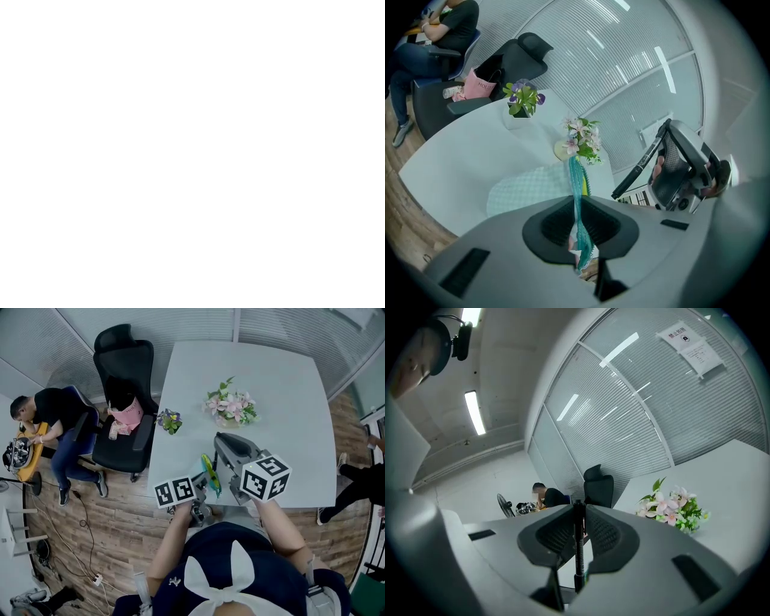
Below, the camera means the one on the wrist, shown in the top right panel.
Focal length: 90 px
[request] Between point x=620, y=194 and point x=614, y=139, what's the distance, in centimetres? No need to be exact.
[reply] about 103 cm
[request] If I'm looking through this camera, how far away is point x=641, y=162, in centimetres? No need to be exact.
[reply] about 10 cm
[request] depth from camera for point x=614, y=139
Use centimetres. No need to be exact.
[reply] about 103 cm
